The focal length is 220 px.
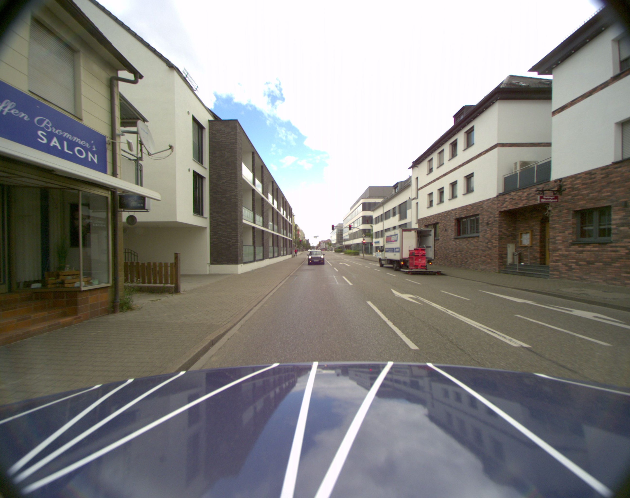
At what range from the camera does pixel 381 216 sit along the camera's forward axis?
128 feet

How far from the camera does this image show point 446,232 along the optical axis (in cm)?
1713

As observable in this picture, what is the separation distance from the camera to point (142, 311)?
5.90 m

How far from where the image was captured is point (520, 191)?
1095 centimetres

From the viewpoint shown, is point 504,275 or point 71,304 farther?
point 504,275

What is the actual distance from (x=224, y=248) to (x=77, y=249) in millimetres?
8367

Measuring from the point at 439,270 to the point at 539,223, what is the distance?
5851mm

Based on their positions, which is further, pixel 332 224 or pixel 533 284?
pixel 332 224

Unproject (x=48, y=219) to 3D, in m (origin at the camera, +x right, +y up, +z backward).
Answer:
(-5.79, 0.69, -4.79)

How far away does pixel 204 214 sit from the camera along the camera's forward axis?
13028mm

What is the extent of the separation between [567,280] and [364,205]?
5443 cm

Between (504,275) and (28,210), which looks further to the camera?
(504,275)

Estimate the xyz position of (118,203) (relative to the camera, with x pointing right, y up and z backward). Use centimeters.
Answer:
(-450, 109, -504)

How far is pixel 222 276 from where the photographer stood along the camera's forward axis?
1324 centimetres

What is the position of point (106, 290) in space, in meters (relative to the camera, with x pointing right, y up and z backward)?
(-4.62, -0.86, -4.87)

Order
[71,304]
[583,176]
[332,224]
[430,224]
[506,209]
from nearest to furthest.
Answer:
[71,304] → [583,176] → [506,209] → [430,224] → [332,224]

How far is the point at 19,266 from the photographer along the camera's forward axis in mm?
4312

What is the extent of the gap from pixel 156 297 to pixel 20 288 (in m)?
3.18

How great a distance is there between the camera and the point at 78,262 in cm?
503

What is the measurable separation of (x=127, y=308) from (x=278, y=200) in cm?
2339

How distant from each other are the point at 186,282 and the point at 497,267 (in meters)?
16.6

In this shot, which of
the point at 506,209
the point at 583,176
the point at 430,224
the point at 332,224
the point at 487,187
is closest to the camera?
the point at 583,176

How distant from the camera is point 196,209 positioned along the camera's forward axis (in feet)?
41.1
